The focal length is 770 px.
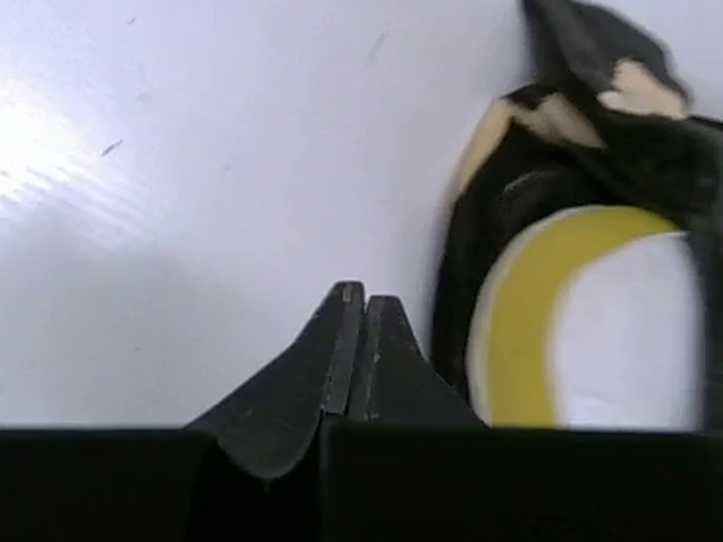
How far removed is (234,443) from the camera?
78 mm

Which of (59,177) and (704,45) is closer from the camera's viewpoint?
(59,177)

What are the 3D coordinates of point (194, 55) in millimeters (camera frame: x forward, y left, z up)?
(329, 71, 93)

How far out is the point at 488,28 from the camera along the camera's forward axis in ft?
1.241

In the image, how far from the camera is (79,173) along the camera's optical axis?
316 millimetres

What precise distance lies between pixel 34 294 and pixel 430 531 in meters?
0.312

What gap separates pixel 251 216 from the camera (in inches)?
13.49

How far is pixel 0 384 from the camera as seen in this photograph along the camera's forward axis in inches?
12.30

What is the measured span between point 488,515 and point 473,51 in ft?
1.206

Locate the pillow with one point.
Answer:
[633,335]

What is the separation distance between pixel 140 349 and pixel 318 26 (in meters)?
0.163

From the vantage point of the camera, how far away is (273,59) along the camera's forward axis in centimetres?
34.1

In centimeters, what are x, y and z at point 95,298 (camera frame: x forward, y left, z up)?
(32.2, 10.9, -1.1)

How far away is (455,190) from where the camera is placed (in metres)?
0.378

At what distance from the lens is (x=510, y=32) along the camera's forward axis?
0.383 metres

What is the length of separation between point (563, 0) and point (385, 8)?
9.9 cm

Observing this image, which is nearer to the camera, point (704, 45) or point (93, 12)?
point (93, 12)
